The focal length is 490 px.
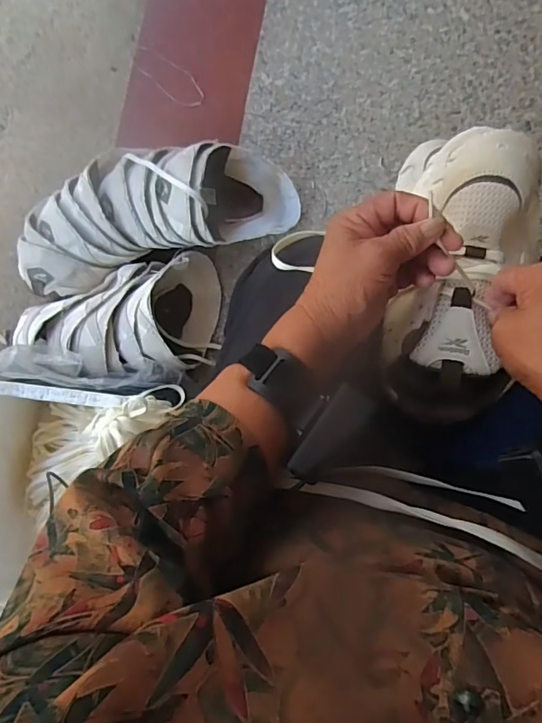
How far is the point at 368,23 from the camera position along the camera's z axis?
2.952ft

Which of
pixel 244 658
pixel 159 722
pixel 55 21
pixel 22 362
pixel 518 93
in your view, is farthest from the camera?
pixel 55 21

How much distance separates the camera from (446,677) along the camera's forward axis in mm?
229

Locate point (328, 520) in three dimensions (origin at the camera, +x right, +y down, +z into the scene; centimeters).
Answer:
(4.1, 11.5, 35.1)

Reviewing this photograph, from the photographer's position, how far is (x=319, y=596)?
25.3 centimetres

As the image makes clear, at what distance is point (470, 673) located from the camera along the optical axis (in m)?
0.229

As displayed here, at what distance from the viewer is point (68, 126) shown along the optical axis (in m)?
0.921

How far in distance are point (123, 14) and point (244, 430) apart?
99.5 centimetres

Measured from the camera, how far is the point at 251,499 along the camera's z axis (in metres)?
0.316

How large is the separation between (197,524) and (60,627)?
0.085 m

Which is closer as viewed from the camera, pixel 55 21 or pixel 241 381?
pixel 241 381

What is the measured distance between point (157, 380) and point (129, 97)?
531mm

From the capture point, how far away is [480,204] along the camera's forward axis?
1.253ft

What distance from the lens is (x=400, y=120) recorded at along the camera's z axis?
880 mm

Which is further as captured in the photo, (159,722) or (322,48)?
(322,48)

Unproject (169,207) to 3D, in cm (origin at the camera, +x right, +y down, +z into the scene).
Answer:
(-15.2, -23.2, 73.3)

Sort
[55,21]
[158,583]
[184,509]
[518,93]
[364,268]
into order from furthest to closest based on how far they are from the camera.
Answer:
1. [55,21]
2. [518,93]
3. [364,268]
4. [184,509]
5. [158,583]

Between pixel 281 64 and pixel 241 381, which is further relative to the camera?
pixel 281 64

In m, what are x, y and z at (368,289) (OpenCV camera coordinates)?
(0.065, -0.049, 0.327)

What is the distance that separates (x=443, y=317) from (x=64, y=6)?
104.5 cm

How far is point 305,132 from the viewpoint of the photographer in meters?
0.883

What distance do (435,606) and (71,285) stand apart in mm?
686

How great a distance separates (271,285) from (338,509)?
19.6 centimetres
